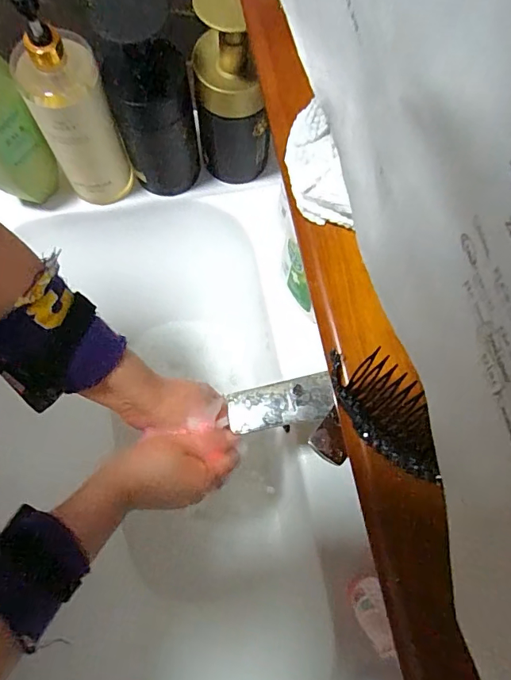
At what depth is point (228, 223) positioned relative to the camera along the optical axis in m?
0.596

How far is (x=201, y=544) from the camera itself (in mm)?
572

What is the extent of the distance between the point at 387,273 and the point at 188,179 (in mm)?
501

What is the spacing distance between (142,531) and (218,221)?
0.418 metres

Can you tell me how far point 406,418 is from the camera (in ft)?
0.664

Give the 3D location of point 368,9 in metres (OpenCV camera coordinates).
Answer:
(0.025, -0.075, 0.109)

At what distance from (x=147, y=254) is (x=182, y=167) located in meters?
0.124

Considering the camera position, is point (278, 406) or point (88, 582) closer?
point (278, 406)

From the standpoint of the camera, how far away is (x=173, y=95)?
479mm

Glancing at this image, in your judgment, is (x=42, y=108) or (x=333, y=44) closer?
(x=333, y=44)

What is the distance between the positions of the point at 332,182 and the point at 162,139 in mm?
332

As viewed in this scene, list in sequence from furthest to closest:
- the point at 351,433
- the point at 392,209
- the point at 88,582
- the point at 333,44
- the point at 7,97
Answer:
1. the point at 88,582
2. the point at 7,97
3. the point at 351,433
4. the point at 333,44
5. the point at 392,209

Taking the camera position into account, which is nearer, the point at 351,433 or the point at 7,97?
the point at 351,433

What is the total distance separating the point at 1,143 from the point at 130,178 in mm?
141

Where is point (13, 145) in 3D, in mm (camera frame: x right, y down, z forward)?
(-245, -194, 466)

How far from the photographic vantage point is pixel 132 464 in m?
0.390

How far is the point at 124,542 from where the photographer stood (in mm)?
575

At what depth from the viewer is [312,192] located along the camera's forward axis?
25.0cm

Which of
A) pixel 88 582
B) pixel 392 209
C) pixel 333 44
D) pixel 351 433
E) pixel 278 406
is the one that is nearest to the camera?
pixel 392 209

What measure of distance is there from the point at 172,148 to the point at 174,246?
128 millimetres

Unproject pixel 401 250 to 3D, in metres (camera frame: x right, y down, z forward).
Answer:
(0.032, -0.020, 0.104)

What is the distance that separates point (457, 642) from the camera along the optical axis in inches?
7.82

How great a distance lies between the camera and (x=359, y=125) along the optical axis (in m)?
0.123
